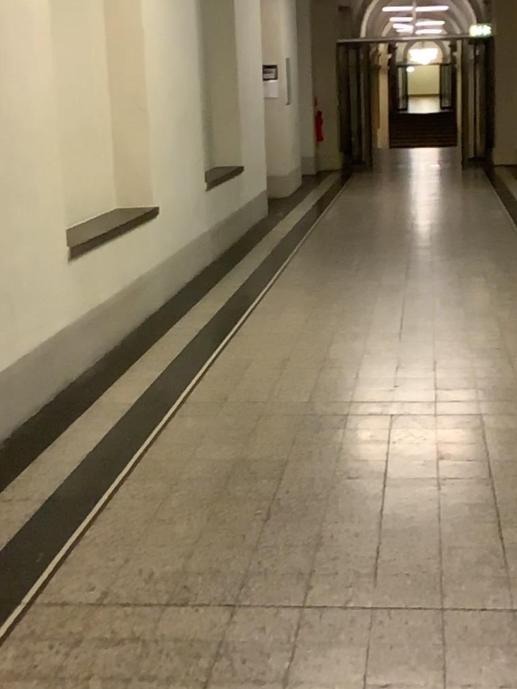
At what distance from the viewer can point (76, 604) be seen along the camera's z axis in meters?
3.31

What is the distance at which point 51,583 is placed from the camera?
346cm

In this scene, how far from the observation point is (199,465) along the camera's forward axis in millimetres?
4388

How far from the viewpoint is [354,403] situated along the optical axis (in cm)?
501

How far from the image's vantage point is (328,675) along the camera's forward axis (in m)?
2.84

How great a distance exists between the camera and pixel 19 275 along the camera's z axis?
492 cm

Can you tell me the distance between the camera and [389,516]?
3817 millimetres
